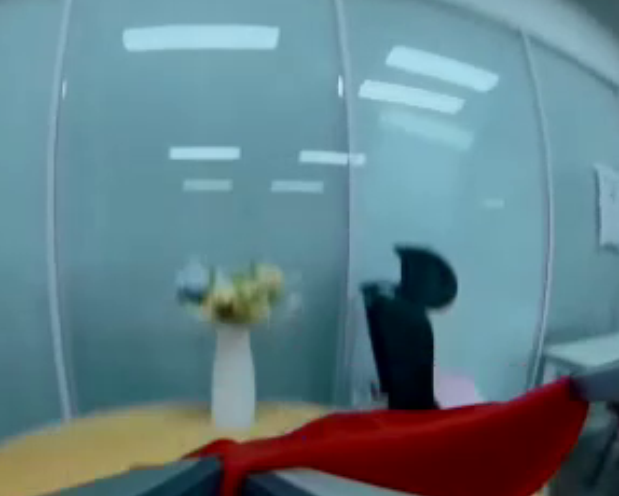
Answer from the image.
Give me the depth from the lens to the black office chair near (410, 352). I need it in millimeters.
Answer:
779
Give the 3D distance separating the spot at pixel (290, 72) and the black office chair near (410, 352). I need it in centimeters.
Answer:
106.6
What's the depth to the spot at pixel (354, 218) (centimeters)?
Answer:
124.8
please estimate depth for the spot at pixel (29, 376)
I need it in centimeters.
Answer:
87.5
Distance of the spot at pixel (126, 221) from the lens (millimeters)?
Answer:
1015
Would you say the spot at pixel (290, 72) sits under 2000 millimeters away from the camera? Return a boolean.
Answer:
True
